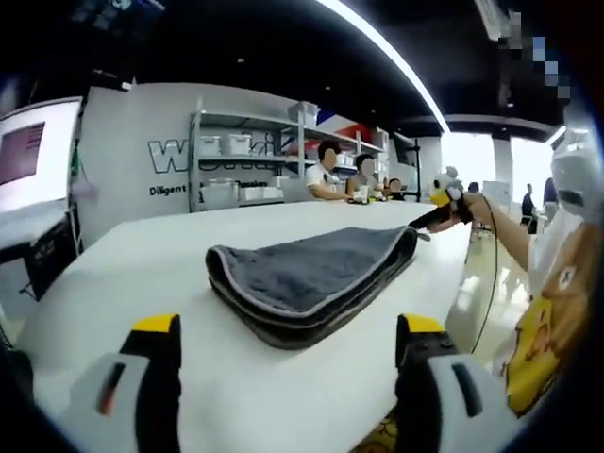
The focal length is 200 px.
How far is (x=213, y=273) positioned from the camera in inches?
8.87

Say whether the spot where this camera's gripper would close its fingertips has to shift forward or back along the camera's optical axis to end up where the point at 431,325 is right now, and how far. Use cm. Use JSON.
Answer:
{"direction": "back", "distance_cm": 4.5}

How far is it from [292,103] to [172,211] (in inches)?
112.64

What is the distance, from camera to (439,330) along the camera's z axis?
7.3 centimetres

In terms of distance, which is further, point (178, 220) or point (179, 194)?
point (179, 194)

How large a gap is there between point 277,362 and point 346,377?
5.7 cm

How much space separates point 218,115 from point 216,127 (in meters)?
0.499

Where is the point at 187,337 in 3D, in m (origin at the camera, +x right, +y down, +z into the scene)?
(-0.107, 0.109, 0.151)

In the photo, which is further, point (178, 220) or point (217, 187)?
point (217, 187)

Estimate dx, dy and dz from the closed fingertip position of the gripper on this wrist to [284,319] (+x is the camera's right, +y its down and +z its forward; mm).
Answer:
(-7, 28, 29)

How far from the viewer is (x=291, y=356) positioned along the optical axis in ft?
0.465

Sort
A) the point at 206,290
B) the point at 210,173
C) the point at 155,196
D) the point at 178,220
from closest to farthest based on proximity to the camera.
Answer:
the point at 206,290 → the point at 178,220 → the point at 155,196 → the point at 210,173

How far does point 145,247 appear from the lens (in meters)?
0.417

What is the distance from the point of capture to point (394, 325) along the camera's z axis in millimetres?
170

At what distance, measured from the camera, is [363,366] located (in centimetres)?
12.4

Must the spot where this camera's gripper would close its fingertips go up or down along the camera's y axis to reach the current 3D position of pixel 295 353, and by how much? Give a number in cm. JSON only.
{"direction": "down", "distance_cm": 5.9}

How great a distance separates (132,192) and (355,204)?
2598 mm

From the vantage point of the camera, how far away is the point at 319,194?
5.819 ft

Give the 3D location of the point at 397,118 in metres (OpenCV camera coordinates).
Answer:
(2.784, -2.944, 4.312)

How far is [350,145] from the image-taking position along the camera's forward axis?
405.7 cm

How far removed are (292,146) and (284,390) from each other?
354.6 cm

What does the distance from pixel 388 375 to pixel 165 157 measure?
2903mm

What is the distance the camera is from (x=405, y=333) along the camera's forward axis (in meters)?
0.081

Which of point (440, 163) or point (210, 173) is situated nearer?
point (210, 173)

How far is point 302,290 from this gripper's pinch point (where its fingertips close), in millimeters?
72

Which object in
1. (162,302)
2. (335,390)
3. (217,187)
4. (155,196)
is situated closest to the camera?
(335,390)

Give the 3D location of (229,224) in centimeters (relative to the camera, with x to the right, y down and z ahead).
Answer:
(-24.8, -0.8, 71.5)
